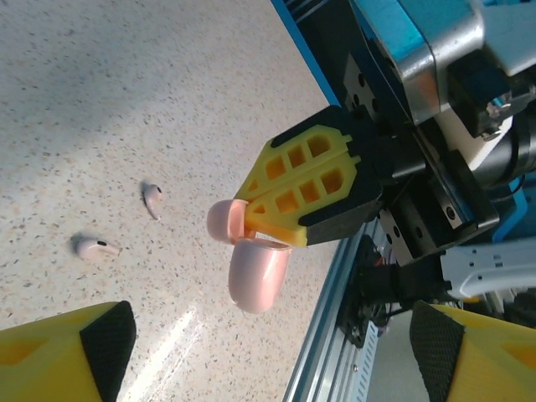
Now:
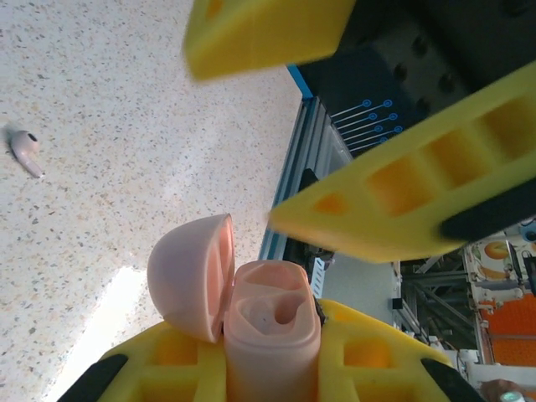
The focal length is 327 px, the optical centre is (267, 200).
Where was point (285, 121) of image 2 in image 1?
hidden
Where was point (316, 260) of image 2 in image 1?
[370, 324]
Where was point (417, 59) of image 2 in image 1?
moved
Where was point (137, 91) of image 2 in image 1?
[229, 159]
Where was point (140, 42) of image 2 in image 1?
[235, 122]
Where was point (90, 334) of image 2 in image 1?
[174, 350]
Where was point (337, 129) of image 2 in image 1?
hidden
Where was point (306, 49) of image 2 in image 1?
moved
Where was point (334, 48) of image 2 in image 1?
moved
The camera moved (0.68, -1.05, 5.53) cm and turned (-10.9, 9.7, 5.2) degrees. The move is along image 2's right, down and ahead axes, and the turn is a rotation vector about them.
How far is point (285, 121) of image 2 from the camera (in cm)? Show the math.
Same point in image 1: hidden, so can't triangulate
Depth by eye ≈ 56.1 cm
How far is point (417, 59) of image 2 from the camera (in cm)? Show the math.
Same point in image 1: it moved, so can't triangulate
Depth by eye ≈ 11.4 cm
